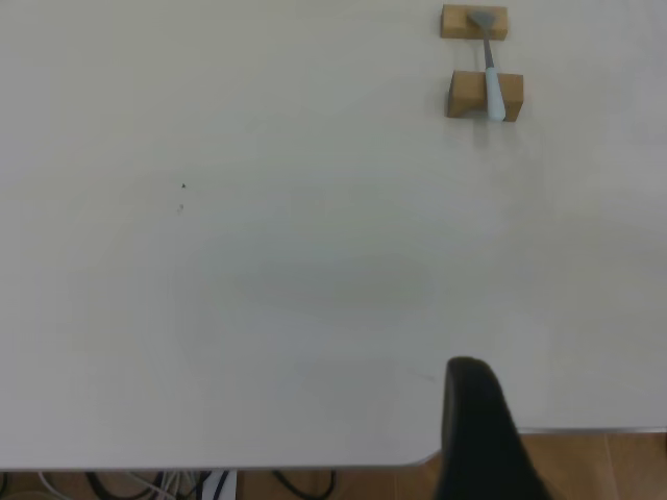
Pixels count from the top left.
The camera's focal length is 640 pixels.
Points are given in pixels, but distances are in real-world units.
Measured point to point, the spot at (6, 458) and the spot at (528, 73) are 541 millimetres apart.
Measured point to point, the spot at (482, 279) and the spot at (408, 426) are 132 millimetres apart.
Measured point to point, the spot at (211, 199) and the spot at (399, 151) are 171 millimetres apart.
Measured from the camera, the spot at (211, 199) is 552 millimetres away.
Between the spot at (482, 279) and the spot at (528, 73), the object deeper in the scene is the spot at (528, 73).
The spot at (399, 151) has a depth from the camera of 567 millimetres.
